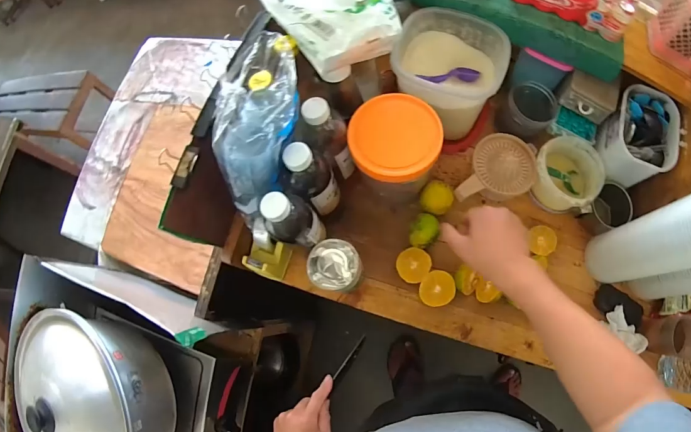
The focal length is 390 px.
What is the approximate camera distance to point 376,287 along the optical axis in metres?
0.63

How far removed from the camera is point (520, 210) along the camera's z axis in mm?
626

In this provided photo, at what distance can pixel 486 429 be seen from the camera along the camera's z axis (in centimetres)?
34.0

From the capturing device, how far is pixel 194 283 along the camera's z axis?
0.77 meters

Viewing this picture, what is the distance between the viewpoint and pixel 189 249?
792 mm

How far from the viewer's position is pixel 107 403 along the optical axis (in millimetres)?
438

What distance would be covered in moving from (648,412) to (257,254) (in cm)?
57.6

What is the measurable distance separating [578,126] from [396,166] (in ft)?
1.17

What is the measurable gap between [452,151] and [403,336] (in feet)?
3.02

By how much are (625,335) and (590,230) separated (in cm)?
20.5

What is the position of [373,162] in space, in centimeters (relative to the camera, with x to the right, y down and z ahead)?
(3.4, -6.8, 48.9)

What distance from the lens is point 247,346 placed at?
0.74 m

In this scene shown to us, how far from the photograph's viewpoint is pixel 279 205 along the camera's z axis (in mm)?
430

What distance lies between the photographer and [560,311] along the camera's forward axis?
14.40 inches

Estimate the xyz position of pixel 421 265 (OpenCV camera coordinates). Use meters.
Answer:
(0.121, 0.078, 0.606)

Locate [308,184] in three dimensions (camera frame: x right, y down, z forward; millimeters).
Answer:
(-49, -42, 509)
